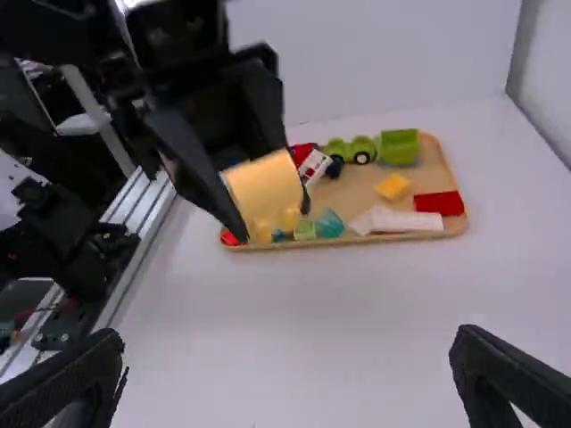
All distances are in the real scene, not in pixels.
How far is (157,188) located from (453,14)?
2.163ft

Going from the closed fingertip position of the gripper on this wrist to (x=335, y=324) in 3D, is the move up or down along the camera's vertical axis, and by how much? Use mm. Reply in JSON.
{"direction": "down", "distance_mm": 95}

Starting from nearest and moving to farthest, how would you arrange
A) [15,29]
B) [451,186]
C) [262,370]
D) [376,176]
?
1. [15,29]
2. [262,370]
3. [451,186]
4. [376,176]

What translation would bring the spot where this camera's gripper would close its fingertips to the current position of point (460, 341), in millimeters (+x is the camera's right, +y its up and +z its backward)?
(45, 2, 4)

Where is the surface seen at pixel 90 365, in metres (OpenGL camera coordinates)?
(-0.046, -0.034, -0.081)

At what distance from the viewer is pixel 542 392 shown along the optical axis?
62 millimetres

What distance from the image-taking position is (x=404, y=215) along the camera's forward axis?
0.509 m

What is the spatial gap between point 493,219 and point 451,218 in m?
0.056

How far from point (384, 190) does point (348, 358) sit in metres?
0.273

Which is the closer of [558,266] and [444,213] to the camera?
[558,266]

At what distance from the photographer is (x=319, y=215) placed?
22.68 inches

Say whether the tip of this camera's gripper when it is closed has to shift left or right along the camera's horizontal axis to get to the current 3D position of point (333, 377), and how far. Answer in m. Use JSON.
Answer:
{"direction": "right", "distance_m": 0.050}

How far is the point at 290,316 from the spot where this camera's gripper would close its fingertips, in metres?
0.368

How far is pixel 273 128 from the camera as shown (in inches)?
7.35

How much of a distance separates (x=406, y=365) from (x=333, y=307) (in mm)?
110

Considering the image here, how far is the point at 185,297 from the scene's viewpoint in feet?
1.684

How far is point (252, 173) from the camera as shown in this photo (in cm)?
15.6

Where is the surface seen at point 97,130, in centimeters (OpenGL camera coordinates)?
(-62.8, 29.1, -115.4)

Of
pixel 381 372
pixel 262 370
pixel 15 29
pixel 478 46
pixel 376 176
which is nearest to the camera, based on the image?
pixel 15 29

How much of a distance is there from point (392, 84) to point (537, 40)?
0.265 metres

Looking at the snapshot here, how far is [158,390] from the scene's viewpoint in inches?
16.35

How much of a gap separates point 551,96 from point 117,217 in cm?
81.7

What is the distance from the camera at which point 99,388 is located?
0.084 meters

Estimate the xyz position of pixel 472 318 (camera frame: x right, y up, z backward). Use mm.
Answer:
(212, -115, -396)

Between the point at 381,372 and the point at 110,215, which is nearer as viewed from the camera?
the point at 381,372

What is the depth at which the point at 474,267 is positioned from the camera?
44.5cm
